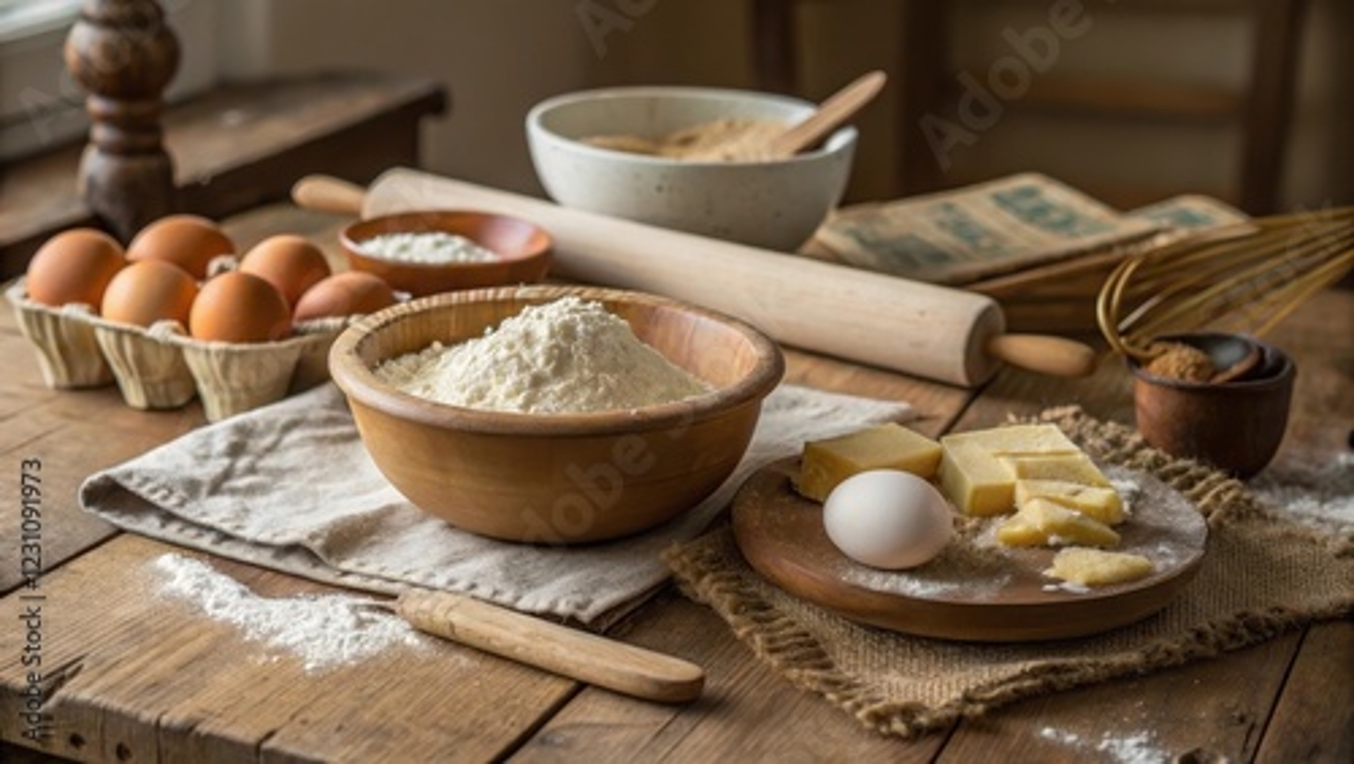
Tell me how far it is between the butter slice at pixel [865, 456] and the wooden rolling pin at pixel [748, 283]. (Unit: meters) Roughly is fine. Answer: 0.3
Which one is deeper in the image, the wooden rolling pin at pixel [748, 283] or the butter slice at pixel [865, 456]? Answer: wooden rolling pin
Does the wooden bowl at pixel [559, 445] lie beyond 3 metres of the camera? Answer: Nope.
